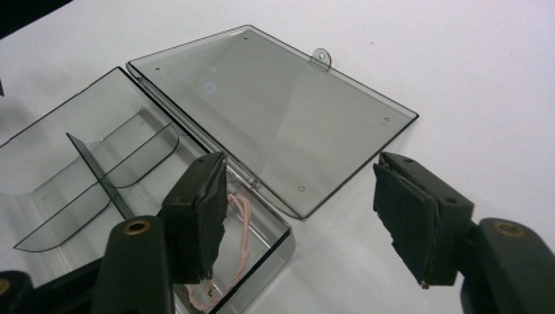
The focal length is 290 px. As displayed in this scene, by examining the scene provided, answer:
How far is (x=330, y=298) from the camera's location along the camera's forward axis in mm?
154

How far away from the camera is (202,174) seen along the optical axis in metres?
0.083

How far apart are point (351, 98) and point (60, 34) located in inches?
13.52

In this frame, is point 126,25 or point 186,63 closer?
point 186,63

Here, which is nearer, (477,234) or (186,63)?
(477,234)

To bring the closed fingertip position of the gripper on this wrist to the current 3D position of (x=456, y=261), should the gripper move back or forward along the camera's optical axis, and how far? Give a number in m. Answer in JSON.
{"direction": "back", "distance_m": 0.044}

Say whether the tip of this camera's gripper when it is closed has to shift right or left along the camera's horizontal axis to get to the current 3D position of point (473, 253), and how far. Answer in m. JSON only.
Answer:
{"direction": "right", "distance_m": 0.035}

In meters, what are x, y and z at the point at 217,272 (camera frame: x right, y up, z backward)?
(-0.035, -0.069, -0.169)

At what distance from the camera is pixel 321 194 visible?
7.26 inches

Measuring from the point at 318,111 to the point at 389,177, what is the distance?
13.5 centimetres

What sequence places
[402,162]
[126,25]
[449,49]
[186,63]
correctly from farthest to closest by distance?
[126,25] > [186,63] > [449,49] > [402,162]

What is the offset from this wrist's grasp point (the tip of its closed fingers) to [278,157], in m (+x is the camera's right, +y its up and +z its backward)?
(-0.008, 0.006, -0.090)

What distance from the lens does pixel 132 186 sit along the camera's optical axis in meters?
0.207

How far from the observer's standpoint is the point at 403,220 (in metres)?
0.082

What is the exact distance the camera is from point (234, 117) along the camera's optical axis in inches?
8.96

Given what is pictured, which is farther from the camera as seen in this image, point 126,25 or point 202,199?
point 126,25

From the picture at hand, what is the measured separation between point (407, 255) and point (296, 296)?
3.70 inches

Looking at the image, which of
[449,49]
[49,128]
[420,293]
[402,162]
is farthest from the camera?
[449,49]

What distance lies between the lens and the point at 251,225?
0.180 metres

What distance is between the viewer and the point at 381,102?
214 millimetres

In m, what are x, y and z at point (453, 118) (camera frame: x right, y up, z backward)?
(0.124, 0.027, -0.198)

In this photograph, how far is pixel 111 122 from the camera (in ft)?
0.761

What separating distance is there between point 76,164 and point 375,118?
0.772 ft

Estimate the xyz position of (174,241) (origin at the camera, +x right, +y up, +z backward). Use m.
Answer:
(-0.025, -0.021, -0.069)

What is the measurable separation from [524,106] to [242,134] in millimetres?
199

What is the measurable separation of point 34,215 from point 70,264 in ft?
0.186

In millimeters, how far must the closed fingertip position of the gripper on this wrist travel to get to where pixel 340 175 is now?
83
